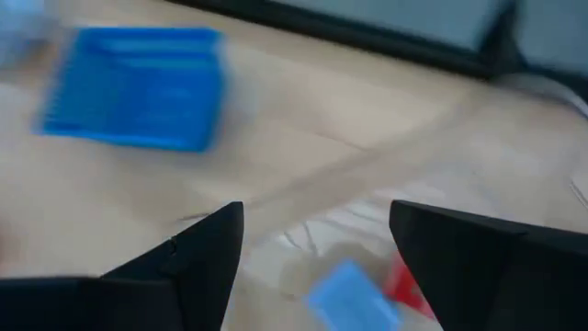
From the lens, the light-blue block at 350,296 is about 21.7 centimetres away.
The picture puts the spot at pixel 118,240 at a depth of 29.1 centimetres.
Of the two, the spot at pixel 321,17 and the spot at pixel 39,91, the one nearest the camera is the spot at pixel 321,17.
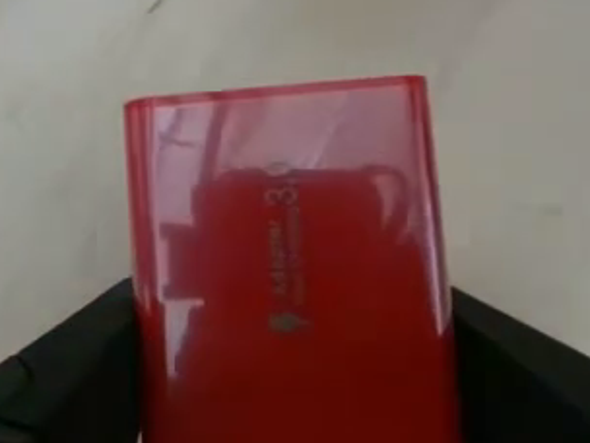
From the lens, the red charger at 292,280 is about 8.8 centimetres away.
The picture puts the spot at pixel 105,72 at a depth of 14.1 centimetres.
Of the two, the spot at pixel 76,150 and the spot at pixel 239,368, the one nearest the camera is the spot at pixel 239,368.
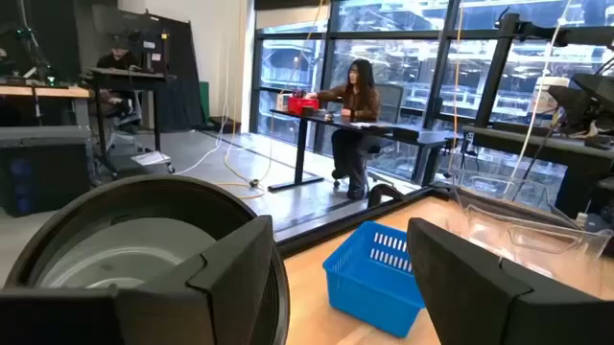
From the lens, the spot at pixel 396,136 is about 205.3 centimetres away.
The picture puts the spot at pixel 376,31 at a depth of 375.7 centimetres.
Of the two, the spot at pixel 314,295 and the spot at pixel 368,55, the one nearest the camera is the spot at pixel 314,295.
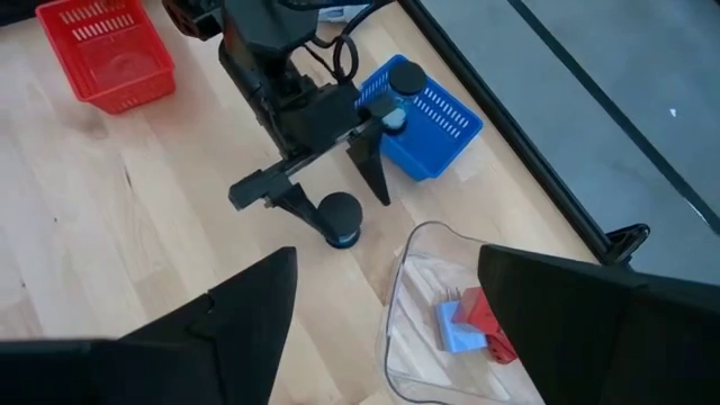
From the lens, the blue basket at 433,113 is about 52.3 centimetres away.
The picture puts the black spool at 406,78 at a depth of 43.0 centimetres.
Of the two, the spot at pixel 560,297 and the spot at pixel 232,170, the one nearest the camera is the spot at pixel 560,297.
